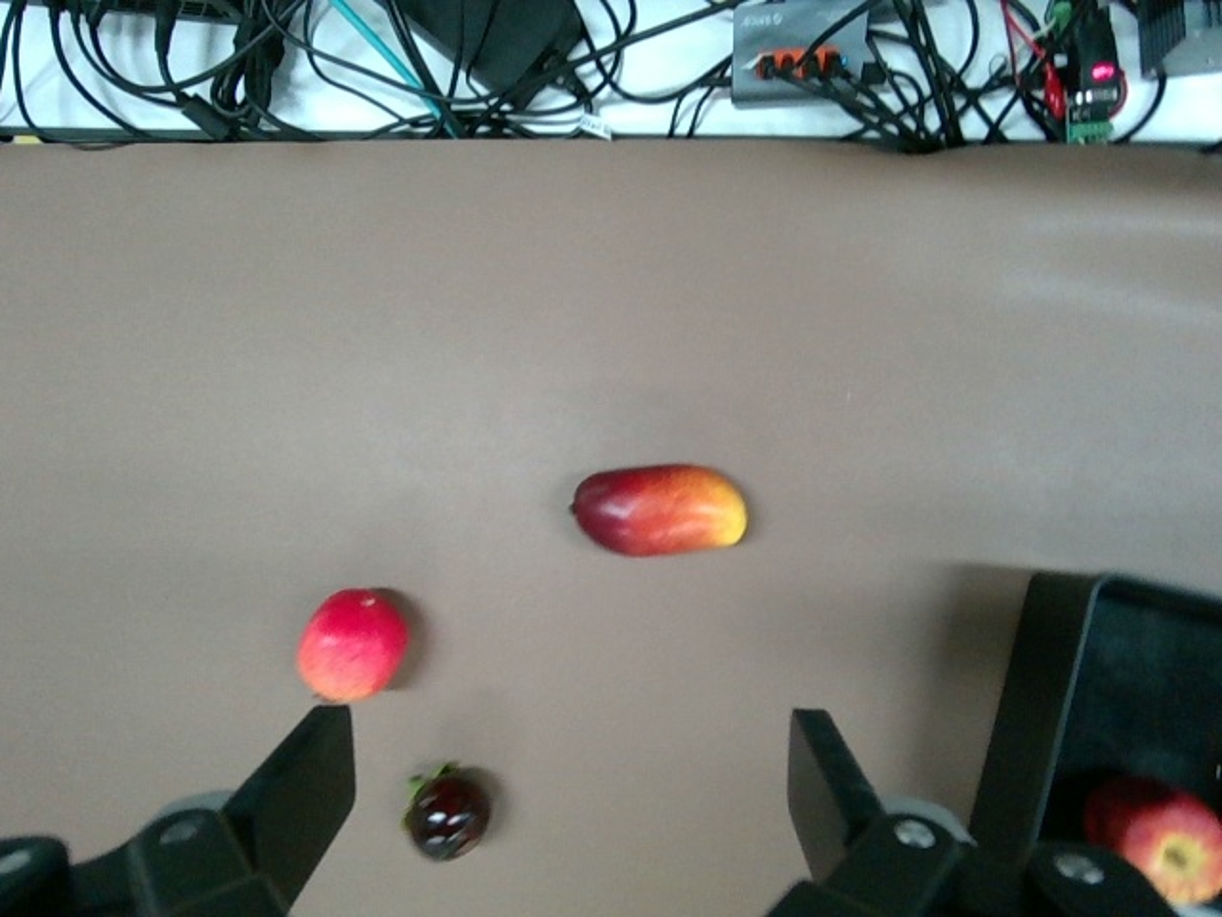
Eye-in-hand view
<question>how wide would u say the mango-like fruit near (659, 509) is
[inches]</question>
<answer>Roughly 2.4 in.</answer>
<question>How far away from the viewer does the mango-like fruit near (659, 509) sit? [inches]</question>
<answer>It's 19.9 in away.</answer>
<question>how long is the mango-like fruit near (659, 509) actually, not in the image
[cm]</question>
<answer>11.9 cm.</answer>
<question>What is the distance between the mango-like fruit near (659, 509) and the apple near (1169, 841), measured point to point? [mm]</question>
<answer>Around 371 mm, point to point.</answer>
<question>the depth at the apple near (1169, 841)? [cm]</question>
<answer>I'd estimate 44.9 cm.</answer>
